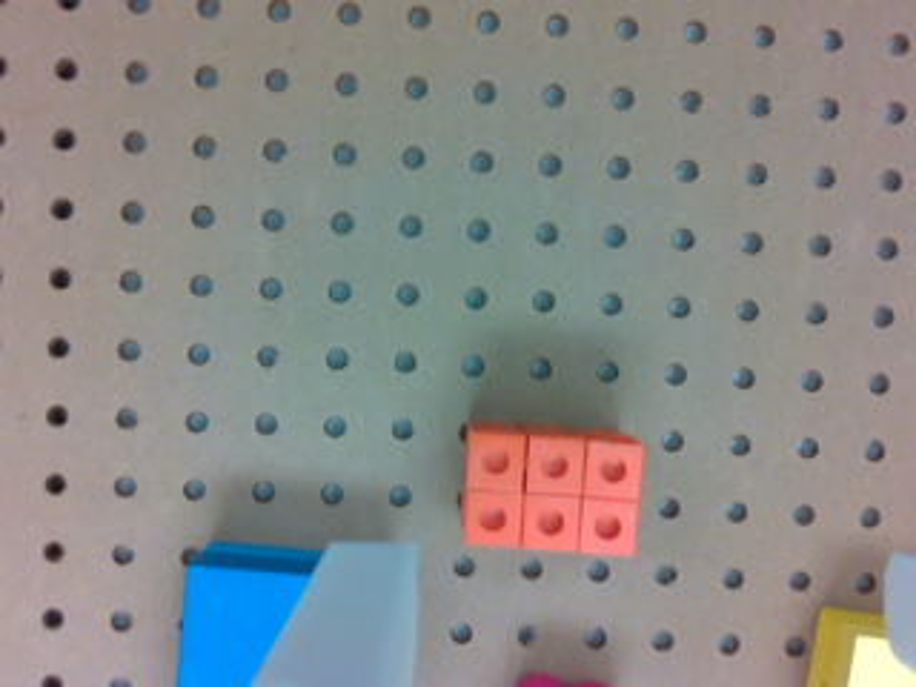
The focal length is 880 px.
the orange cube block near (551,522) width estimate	1.9 cm
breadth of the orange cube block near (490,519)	1.9 cm
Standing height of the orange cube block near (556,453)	3.8 cm
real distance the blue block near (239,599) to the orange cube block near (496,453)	9.7 cm
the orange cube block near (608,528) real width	1.8 cm
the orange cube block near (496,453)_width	1.9 cm
